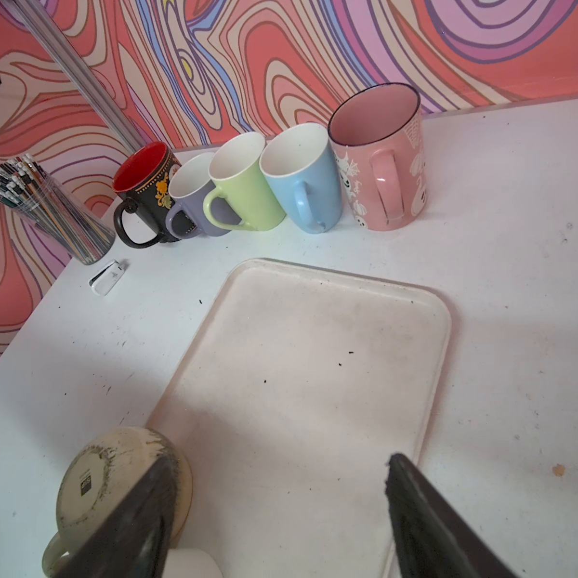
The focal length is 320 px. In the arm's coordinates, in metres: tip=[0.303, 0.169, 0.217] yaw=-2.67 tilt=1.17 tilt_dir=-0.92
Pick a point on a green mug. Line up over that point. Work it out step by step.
Green mug: pixel (237, 177)
Spot straight below the gripper: (378, 523)
Offset right in the picture ~ -0.083 m
Offset up in the picture ~ 0.315 m
Picture right, in the arm's axes = (cos(yaw), sin(yaw)) = (cos(-2.67), sin(-2.67)) = (-0.891, -0.454)
Picture up, in the arm's axes = (-sin(yaw), cos(yaw)) = (0.454, -0.891)
Move = offset right * picture right + offset up * picture up = -0.083 * (-0.891, -0.454) + 0.315 * (0.454, -0.891) = (0.217, -0.243) m
New position = tip + move = (0.303, 0.169) + (0.217, -0.243) = (0.520, -0.074) m
Length of the move = sqrt(0.217**2 + (-0.243)**2) = 0.326 m
Lined up already (within 0.02 m)? 0.326 >= 0.02, so no
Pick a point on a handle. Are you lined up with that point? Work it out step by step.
Handle: pixel (381, 161)
Spot straight below the gripper: (378, 523)
Offset right in the picture ~ 0.070 m
Offset up in the picture ~ 0.238 m
Picture right, in the arm's axes = (cos(yaw), sin(yaw)) = (cos(-2.67), sin(-2.67)) = (-0.891, -0.454)
Picture up, in the arm's axes = (-sin(yaw), cos(yaw)) = (0.454, -0.891)
Move = offset right * picture right + offset up * picture up = 0.070 * (-0.891, -0.454) + 0.238 * (0.454, -0.891) = (0.046, -0.244) m
New position = tip + move = (0.303, 0.169) + (0.046, -0.244) = (0.349, -0.075) m
Length of the move = sqrt(0.046**2 + (-0.244)**2) = 0.248 m
Lined up (within 0.02 m)? 0.248 >= 0.02, so no
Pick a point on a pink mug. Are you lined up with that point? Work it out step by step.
Pink mug: pixel (375, 125)
Spot straight below the gripper: (378, 523)
Offset right in the picture ~ 0.079 m
Offset up in the picture ~ 0.324 m
Picture right, in the arm's axes = (cos(yaw), sin(yaw)) = (cos(-2.67), sin(-2.67)) = (-0.891, -0.454)
Picture up, in the arm's axes = (-sin(yaw), cos(yaw)) = (0.454, -0.891)
Move = offset right * picture right + offset up * picture up = 0.079 * (-0.891, -0.454) + 0.324 * (0.454, -0.891) = (0.077, -0.325) m
New position = tip + move = (0.303, 0.169) + (0.077, -0.325) = (0.380, -0.156) m
Length of the move = sqrt(0.077**2 + (-0.325)**2) = 0.334 m
Lined up (within 0.02 m)? 0.334 >= 0.02, so no
